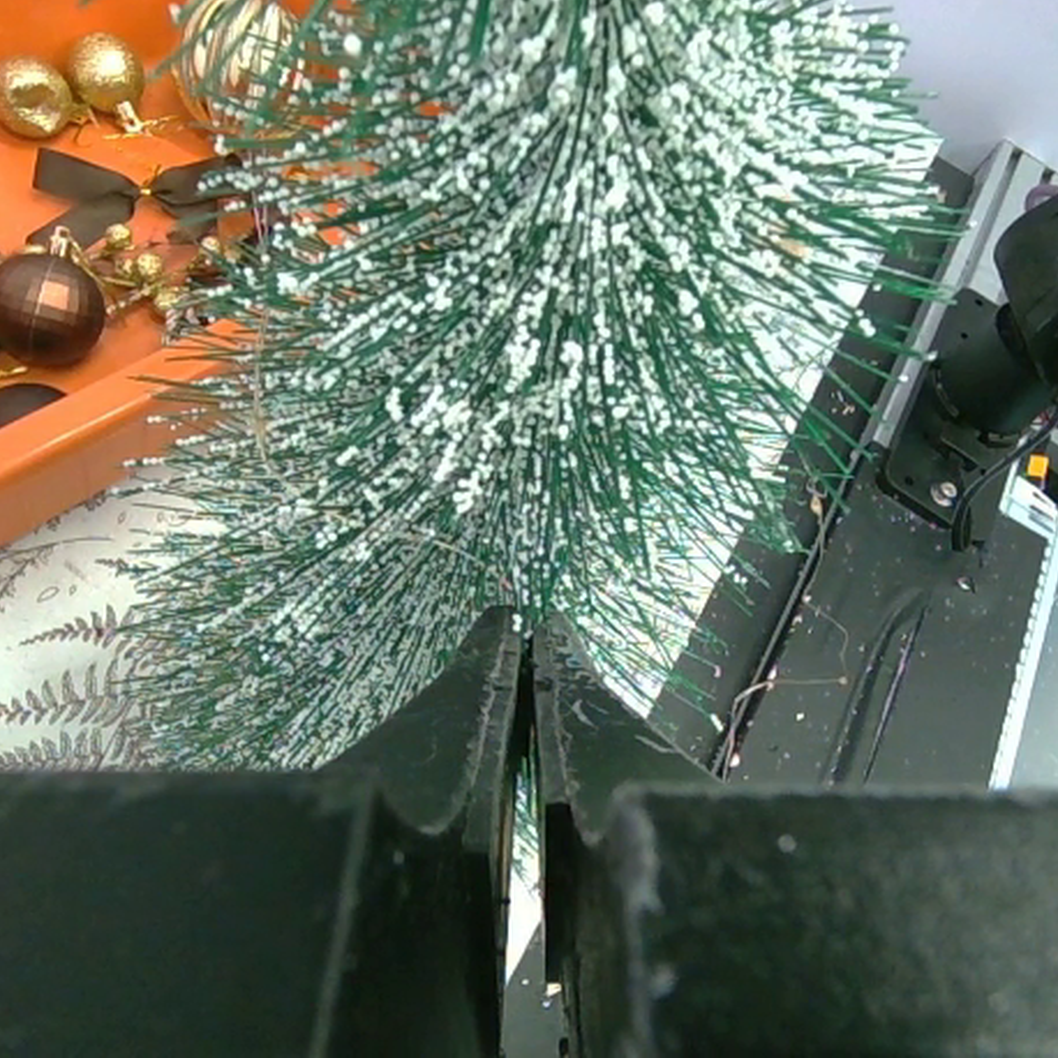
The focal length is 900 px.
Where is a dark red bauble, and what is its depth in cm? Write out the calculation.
Pixel: (40, 301)
Edge pixels: (43, 255), (43, 366)
Span in pixels = 366 - 255 = 111 px
True span ≈ 4.7 cm
Distance = focal length · true span / span in pixels = 900 · 4.7 / 111 = 38.1 cm
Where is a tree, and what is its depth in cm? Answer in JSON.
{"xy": [580, 192], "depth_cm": 11.0}
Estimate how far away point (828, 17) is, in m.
0.11
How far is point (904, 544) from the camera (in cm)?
49.5
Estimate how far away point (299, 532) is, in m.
0.15
